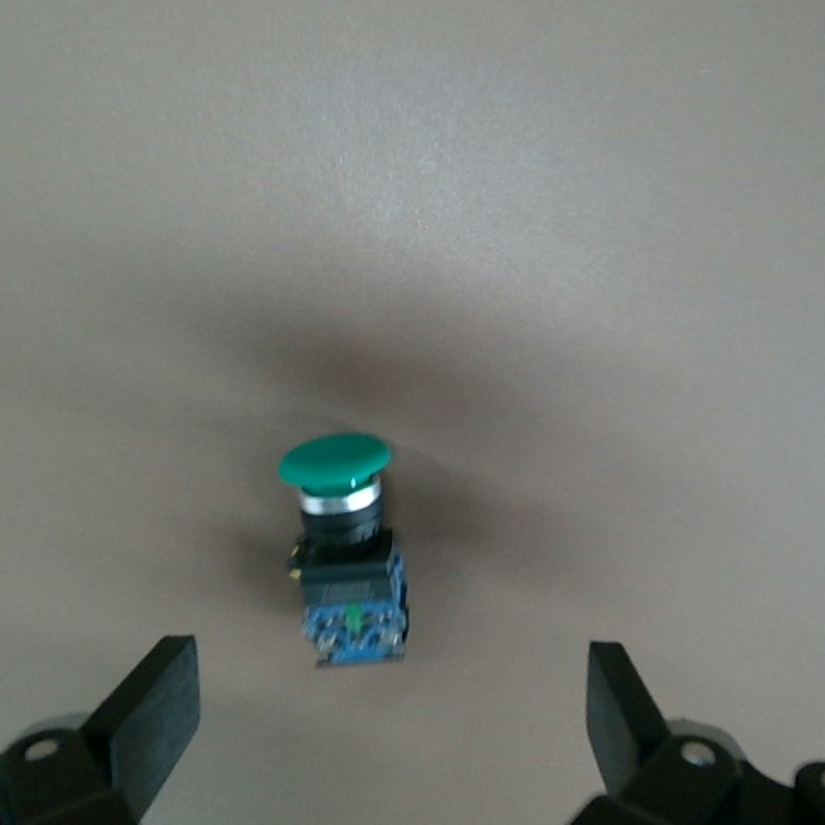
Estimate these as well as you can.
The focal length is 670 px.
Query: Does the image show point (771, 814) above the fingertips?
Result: no
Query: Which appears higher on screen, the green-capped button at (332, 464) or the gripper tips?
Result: the green-capped button at (332, 464)
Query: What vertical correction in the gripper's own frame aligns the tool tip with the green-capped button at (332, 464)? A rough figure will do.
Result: 4 centimetres up
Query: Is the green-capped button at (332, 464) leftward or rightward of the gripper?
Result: left
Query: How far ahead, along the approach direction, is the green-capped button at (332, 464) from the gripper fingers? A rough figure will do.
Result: 6 centimetres
